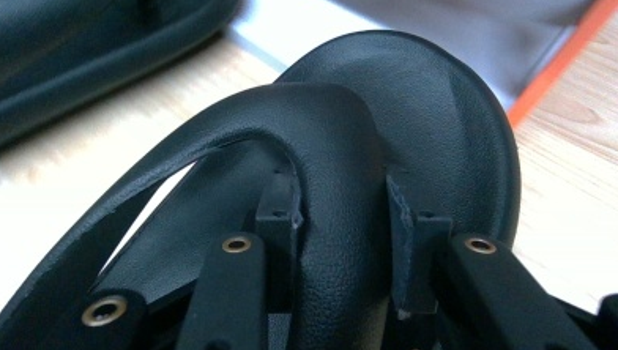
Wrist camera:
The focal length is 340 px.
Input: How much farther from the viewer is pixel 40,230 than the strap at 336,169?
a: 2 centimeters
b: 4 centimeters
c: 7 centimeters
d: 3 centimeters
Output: c
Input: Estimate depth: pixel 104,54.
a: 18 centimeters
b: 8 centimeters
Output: a
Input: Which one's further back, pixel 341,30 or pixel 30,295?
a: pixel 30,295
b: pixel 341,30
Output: b
